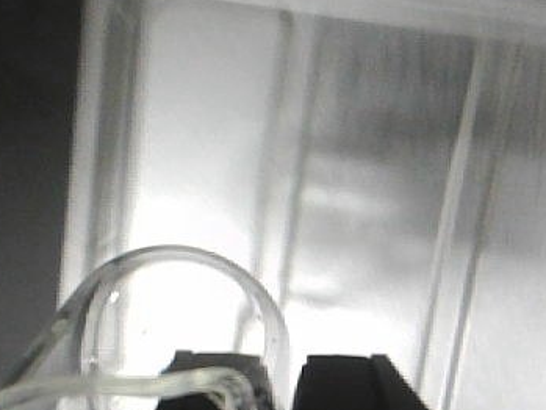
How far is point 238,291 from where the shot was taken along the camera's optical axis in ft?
0.648

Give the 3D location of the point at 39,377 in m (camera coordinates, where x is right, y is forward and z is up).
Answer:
(-0.062, 0.208, -0.046)

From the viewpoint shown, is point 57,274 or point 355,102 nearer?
point 355,102

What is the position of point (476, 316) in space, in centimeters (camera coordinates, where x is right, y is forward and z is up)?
(4.9, 18.6, -2.7)

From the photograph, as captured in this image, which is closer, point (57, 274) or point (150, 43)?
point (150, 43)

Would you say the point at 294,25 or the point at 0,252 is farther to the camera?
the point at 0,252

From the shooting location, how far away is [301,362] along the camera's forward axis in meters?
0.196

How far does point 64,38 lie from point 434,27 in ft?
0.312

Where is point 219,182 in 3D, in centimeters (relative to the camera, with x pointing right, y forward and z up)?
(-1.4, 19.6, 0.6)

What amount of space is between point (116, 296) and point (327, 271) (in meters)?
0.057

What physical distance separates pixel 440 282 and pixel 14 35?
12.7 centimetres

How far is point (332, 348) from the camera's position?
0.638 feet

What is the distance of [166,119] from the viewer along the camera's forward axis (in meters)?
0.196

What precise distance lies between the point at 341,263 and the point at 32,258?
0.087 meters

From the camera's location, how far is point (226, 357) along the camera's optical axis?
4.47 inches

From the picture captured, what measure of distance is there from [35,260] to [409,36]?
0.117 meters

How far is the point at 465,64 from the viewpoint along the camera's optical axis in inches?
7.05

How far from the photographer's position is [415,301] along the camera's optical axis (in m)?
0.188

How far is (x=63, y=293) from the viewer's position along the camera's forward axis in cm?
21.0

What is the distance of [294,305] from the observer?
0.195 meters
